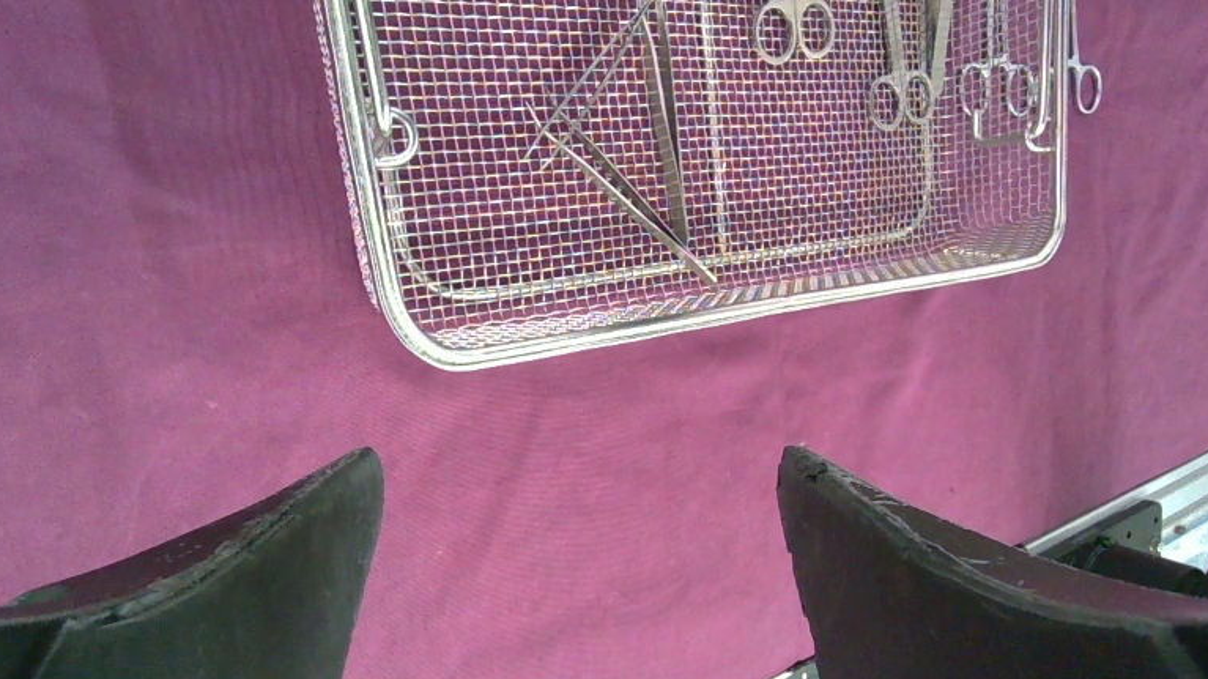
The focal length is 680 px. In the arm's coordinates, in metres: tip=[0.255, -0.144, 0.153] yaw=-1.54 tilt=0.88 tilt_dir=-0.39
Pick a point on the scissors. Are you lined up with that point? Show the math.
Scissors: pixel (974, 77)
Spot straight below the gripper: (426, 394)
Gap right in the picture ≈ 0.327 m
Gap up in the picture ≈ 0.171 m
Picture right, in the arm's axes = (cos(yaw), sin(yaw)) = (cos(-1.54), sin(-1.54)) = (0.031, -1.000)
Picture up, in the arm's axes = (-sin(yaw), cos(yaw)) = (1.000, 0.031)
Move = gap right × picture right + gap up × picture up = 0.327 × (0.031, -1.000) + 0.171 × (1.000, 0.031) = (0.181, -0.322) m
Goal = tip + move = (0.255, -0.144) + (0.181, -0.322) = (0.436, -0.466) m
Length of the move = √(0.181² + (-0.322)²) = 0.369 m
Lined up (within 0.02 m)? 0.369 ≥ 0.02, so no
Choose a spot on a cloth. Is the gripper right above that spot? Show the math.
Cloth: pixel (163, 358)
Spot straight below the gripper: (426, 394)
Gap right in the picture ≈ -0.092 m
Gap up in the picture ≈ 0.018 m
Picture right, in the arm's axes = (cos(yaw), sin(yaw)) = (cos(-1.54), sin(-1.54)) = (0.031, -1.000)
Picture up, in the arm's axes = (-sin(yaw), cos(yaw)) = (1.000, 0.031)
Move = gap right × picture right + gap up × picture up = -0.092 × (0.031, -1.000) + 0.018 × (1.000, 0.031) = (0.015, 0.093) m
Goal = tip + move = (0.255, -0.144) + (0.015, 0.093) = (0.270, -0.051) m
Length of the move = √(0.015² + 0.093²) = 0.094 m
Lined up (within 0.02 m)? 0.094 ≥ 0.02, so no
